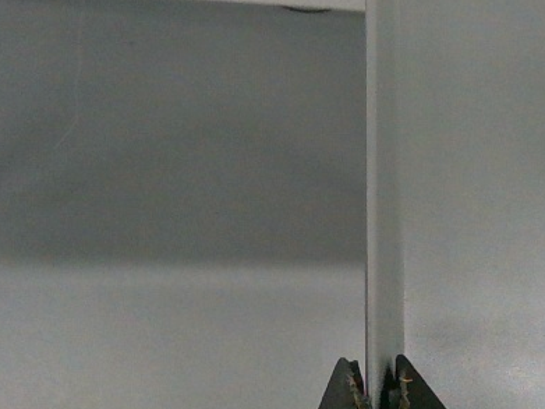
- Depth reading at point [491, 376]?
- 10.2cm
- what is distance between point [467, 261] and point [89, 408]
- 87.1cm
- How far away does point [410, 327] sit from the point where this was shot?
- 10.8cm
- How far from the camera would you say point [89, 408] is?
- 86.5cm
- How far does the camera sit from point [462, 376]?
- 10.2cm
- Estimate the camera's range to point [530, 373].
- 10.2cm
